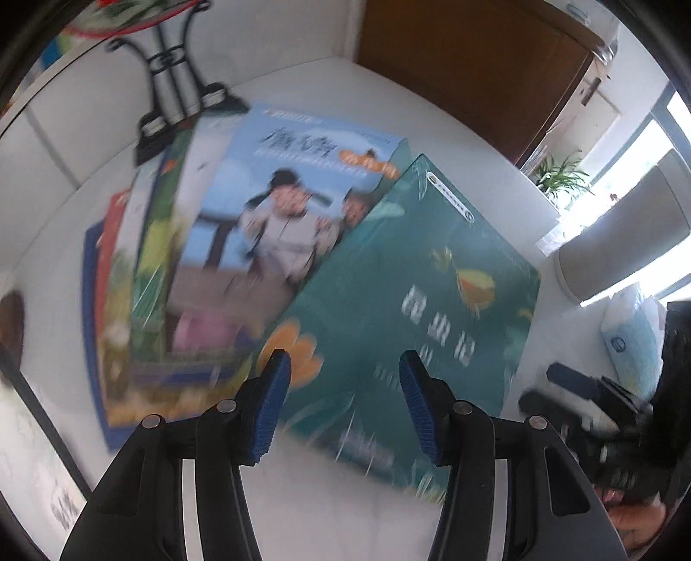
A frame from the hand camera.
Q: Is distance camera to the blue book at (280, 207) smaller than 30 centimeters? If something is missing from the image, reply "n/a".
A: Yes.
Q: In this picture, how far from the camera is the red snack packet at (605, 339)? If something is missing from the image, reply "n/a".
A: n/a
Q: For my depth test, please say which of pixel (528, 345) and pixel (272, 502) is the farther object.
A: Pixel (528, 345) is farther.
Q: How far is pixel (310, 147) to pixel (501, 366)?
A: About 22.1 centimeters.
